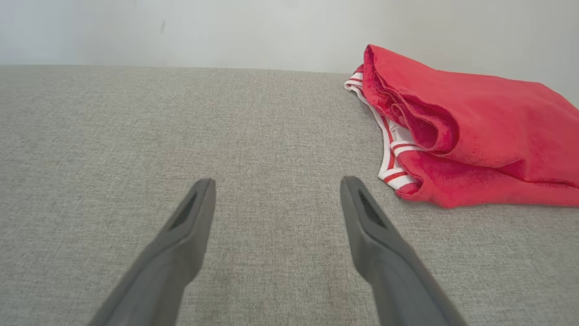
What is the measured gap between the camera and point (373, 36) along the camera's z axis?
473mm

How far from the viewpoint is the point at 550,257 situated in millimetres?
166

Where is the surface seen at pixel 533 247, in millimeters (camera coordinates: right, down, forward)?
(139, 48, 171)

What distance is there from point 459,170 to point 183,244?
171 mm

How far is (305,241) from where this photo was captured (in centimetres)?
16.1

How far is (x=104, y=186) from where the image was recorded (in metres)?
0.179

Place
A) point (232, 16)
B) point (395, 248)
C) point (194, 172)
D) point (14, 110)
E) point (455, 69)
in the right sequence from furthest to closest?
1. point (455, 69)
2. point (232, 16)
3. point (14, 110)
4. point (194, 172)
5. point (395, 248)

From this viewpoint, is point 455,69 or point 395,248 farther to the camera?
point 455,69

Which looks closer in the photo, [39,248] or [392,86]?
[39,248]

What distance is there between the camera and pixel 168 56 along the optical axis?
480mm

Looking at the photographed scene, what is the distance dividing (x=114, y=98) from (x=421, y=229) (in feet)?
0.842

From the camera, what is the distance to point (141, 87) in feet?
0.924

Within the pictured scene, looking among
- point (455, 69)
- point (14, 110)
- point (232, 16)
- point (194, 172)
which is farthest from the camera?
point (455, 69)

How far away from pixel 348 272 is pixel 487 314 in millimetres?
67

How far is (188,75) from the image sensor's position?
0.315 m

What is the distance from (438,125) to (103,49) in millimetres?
489

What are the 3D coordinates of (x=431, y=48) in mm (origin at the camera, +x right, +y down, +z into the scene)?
(220, -178, 486)

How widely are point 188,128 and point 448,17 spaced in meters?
0.428

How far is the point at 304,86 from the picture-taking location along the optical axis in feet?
1.028

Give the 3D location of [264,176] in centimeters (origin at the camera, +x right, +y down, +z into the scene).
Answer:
(-1.5, 0.9, 19.6)

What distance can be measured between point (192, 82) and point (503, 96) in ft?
0.859

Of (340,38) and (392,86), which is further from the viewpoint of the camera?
(340,38)

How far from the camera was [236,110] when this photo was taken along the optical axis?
0.844 feet
